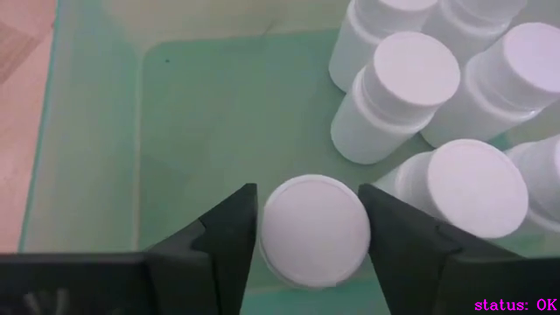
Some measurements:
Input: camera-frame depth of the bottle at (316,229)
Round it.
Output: 4 inches.
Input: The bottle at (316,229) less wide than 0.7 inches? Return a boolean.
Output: False
